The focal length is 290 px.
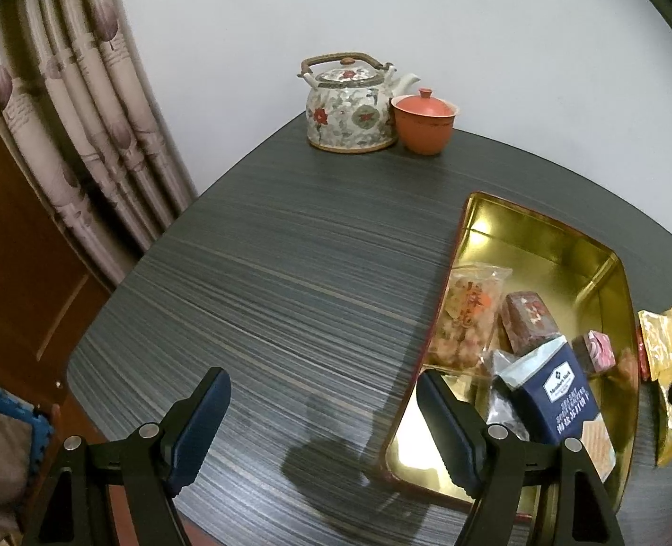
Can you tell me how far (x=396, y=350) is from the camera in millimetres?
198

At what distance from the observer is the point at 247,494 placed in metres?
0.138

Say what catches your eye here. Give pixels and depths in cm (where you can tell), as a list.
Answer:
- gold tin (529, 238): 23.4 cm
- bench (283, 276): 24.7 cm
- pink packet (599, 351)

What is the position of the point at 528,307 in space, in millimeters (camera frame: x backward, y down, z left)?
(-180, 23, -142)

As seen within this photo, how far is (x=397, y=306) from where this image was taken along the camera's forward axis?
8.70 inches

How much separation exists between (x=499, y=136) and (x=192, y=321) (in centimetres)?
50.7

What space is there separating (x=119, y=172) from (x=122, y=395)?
28.27 inches

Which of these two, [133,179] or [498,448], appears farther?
[133,179]

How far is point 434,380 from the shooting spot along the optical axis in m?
0.098

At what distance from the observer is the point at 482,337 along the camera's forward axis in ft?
0.532

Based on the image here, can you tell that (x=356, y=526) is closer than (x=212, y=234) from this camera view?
Yes

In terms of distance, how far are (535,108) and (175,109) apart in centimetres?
82.8

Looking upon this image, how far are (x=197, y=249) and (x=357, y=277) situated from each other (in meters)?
0.168

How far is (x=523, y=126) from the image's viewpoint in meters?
0.356

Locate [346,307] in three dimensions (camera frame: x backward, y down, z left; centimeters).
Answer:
(-22.3, 2.7, -0.8)

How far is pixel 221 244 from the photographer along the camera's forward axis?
278 millimetres

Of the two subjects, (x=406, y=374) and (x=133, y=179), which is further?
(x=133, y=179)

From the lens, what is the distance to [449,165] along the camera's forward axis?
346mm
